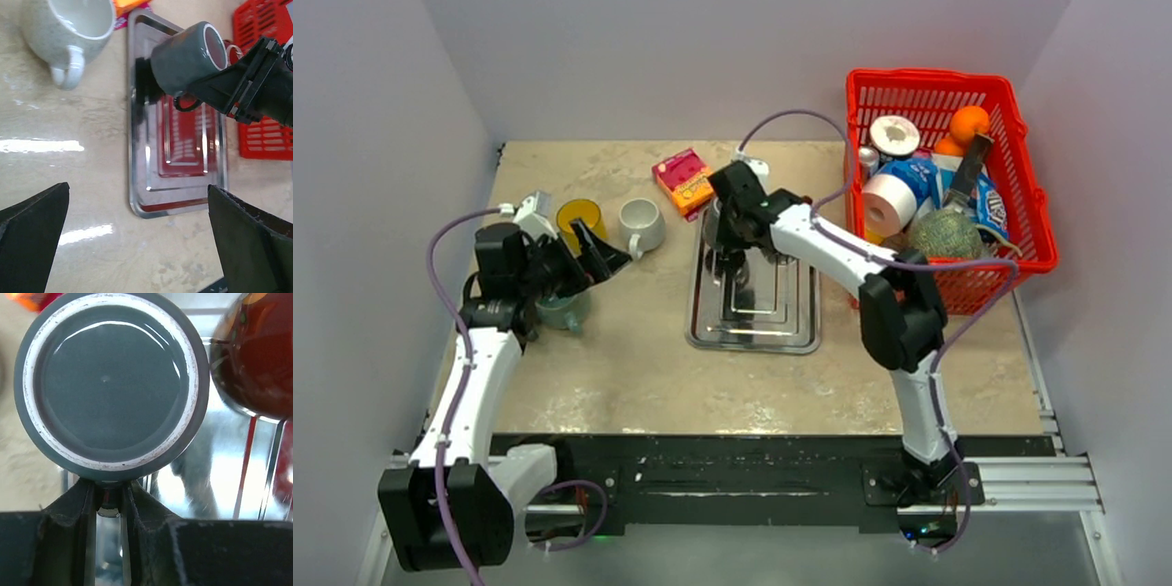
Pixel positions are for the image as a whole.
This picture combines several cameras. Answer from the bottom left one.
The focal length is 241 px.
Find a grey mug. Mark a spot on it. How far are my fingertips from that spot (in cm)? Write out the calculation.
Where the fingertips would meet: at (109, 472), depth ≈ 14.9 cm
Grey mug: at (112, 385), depth ≈ 9.7 cm
Ahead = object depth - fingertip depth = 9.7 - 14.9 = -5.2 cm
Right of the fingertips ≈ 0.2 cm
Down from the fingertips ≈ -4.1 cm
Distance = √(ahead² + right² + down²) = √((-5.2)² + 0.2² + (-4.1)²) = 6.6 cm
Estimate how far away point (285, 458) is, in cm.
20.4
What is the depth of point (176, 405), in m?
0.098
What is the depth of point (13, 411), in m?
0.258
